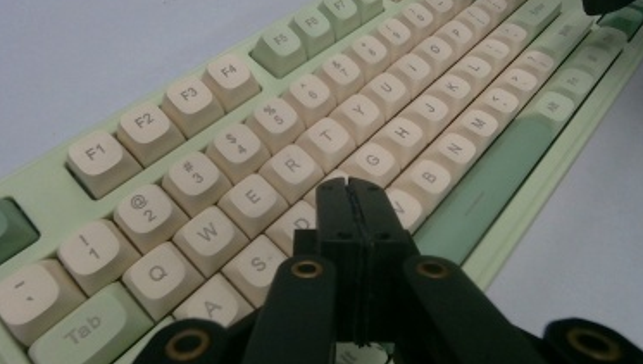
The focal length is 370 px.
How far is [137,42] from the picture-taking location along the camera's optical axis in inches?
8.04

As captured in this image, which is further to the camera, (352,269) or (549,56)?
(549,56)

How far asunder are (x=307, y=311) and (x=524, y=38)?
19.3cm

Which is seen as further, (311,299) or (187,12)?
(187,12)

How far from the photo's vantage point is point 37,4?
0.21 metres

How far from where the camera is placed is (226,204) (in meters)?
0.12

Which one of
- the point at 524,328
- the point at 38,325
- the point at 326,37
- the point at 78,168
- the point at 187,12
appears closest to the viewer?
the point at 38,325

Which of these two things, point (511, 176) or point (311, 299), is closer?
point (311, 299)

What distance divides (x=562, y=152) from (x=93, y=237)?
0.18 meters

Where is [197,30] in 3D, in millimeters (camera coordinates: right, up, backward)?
(-72, 88, -215)

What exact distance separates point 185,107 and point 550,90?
16.3cm

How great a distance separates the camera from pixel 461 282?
0.219 ft

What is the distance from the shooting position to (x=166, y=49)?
203 millimetres

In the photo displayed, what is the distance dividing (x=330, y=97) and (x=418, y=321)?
106 mm

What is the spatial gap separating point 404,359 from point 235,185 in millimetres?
83

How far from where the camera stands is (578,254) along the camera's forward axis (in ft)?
0.53

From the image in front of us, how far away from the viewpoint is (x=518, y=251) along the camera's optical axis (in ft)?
0.52

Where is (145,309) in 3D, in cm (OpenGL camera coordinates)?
(-5.2, -3.8, -10.8)

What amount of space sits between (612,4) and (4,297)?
0.24 meters

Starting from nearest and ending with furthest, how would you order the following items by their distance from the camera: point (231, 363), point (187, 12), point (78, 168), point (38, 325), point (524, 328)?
point (231, 363), point (38, 325), point (78, 168), point (524, 328), point (187, 12)

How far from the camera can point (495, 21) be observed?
0.660ft

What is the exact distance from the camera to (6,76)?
0.18 meters

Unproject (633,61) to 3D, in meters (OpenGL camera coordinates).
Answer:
(0.165, 0.064, -0.205)
